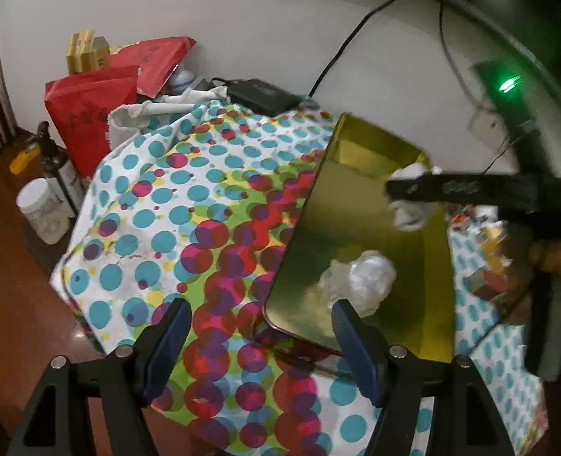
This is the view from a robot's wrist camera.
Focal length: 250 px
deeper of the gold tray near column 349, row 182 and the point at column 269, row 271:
the gold tray near column 349, row 182
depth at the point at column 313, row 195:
274 millimeters
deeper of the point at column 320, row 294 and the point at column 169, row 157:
the point at column 169, row 157
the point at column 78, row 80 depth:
220 millimeters
